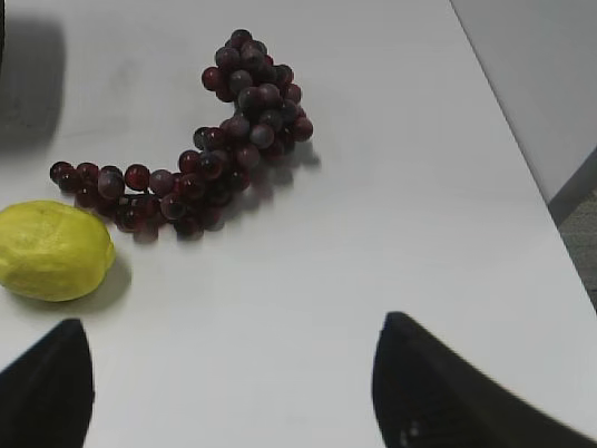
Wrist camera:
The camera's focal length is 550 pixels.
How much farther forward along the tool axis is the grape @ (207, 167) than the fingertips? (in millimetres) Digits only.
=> 257
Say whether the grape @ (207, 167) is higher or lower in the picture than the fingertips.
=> higher
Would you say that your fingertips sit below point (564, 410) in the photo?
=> no
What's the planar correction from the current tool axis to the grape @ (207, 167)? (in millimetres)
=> left by 15, down by 30
